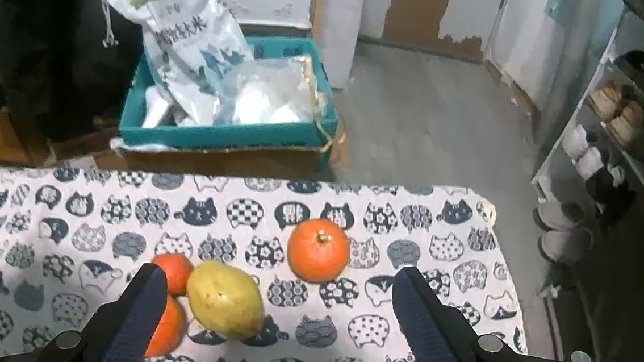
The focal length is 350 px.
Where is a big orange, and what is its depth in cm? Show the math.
Position in the image: (317, 247)
Edge pixels: (318, 219), (318, 282)
Apparent size = 282 - 219 = 63 px
Physical size: about 6.2 cm
Depth = focal length * physical size / apparent size = 350 * 6.2 / 63 = 34.4 cm
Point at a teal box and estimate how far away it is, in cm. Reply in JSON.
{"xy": [266, 134], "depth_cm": 53.9}
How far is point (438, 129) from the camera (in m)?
1.151
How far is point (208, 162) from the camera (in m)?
0.570
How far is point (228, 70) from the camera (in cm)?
59.4
